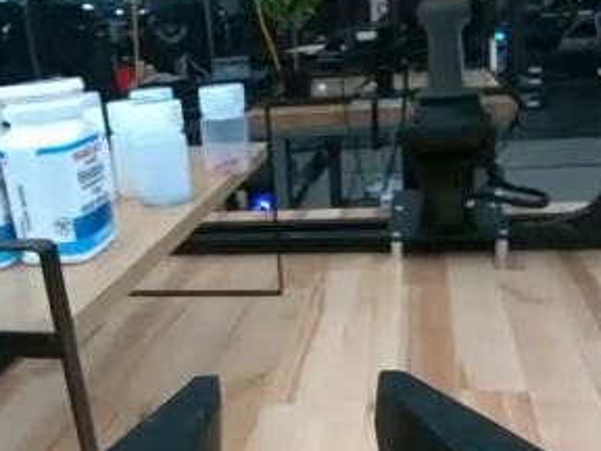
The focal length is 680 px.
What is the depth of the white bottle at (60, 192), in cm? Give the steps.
Real size ≈ 7.4 cm
Endpoints: (42, 101), (74, 262)
Size in the image = √((74 − 42)² + (262 − 101)²) = 164 px
Depth = focal length × real size ÷ size in the image = 680 × 7.4 ÷ 164 = 30.7 cm
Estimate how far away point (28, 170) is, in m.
0.297
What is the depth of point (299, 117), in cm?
203.5
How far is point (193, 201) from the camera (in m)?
0.426
